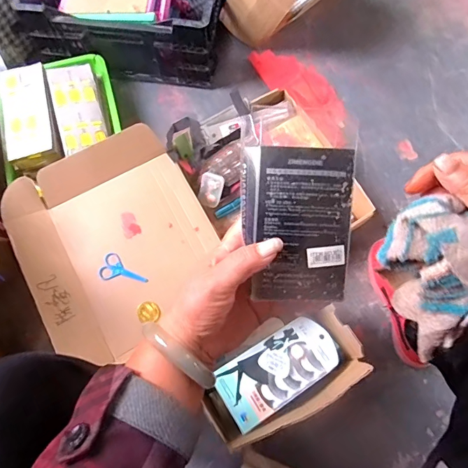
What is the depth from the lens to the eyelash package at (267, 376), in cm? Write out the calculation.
Edge pixels: (224, 406), (327, 331)
True span across the line of sight ≈ 18.5 cm
Span in the image = sqrt((327 - 224)^2 + (406 - 331)^2) = 127 px
Focal length ≈ 400 px
Distance = focal length * true span / span in the image = 400 * 18.5 / 127 = 58.3 cm
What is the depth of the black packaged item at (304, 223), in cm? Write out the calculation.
Edge pixels: (297, 147), (297, 301)
True span across the line of sight ≈ 12.0 cm
Span in the image = 301 - 147 = 154 px
Distance = focal length * true span / span in the image = 400 * 12.0 / 154 = 31.2 cm
